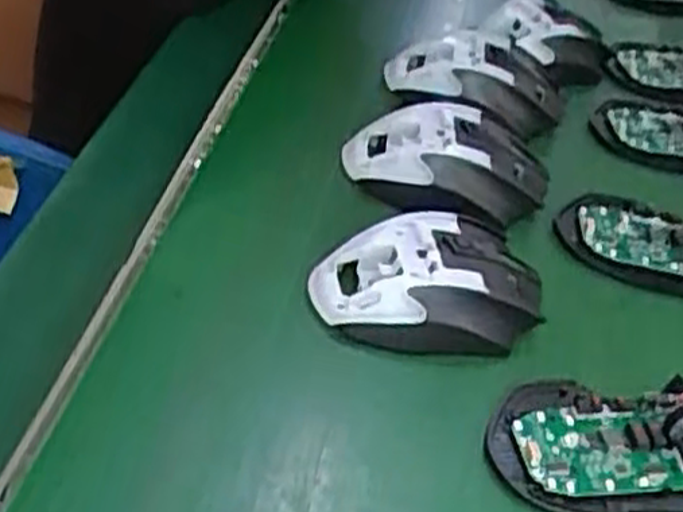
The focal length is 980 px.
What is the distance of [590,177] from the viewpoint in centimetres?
60.8

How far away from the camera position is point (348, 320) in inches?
18.15

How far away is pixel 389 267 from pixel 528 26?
0.954 ft

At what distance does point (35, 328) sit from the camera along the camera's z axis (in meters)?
0.444

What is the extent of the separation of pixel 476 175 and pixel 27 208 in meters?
0.412

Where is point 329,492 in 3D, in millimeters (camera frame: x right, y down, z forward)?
(-5, 96, 395)

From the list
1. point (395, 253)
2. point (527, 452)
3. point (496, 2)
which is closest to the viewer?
point (527, 452)

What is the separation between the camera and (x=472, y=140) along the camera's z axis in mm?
543

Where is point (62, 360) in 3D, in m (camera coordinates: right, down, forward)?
(-0.123, 0.046, 0.432)

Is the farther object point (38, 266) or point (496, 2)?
point (496, 2)

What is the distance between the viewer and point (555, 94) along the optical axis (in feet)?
2.087

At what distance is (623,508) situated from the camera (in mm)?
425

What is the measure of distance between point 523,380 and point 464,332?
1.47 inches

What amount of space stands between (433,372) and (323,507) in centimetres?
9.6

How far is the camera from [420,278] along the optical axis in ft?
1.505

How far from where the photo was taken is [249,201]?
0.653 m

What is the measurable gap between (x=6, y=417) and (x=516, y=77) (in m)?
0.370

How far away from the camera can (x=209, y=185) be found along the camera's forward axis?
681 mm

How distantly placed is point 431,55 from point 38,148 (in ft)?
1.058

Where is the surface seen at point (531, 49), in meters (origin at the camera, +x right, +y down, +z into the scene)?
(0.131, -0.142, 0.675)

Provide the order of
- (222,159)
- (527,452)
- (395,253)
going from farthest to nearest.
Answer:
(222,159)
(395,253)
(527,452)

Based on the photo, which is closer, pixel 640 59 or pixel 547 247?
pixel 547 247

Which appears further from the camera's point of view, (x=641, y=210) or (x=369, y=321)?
(x=641, y=210)
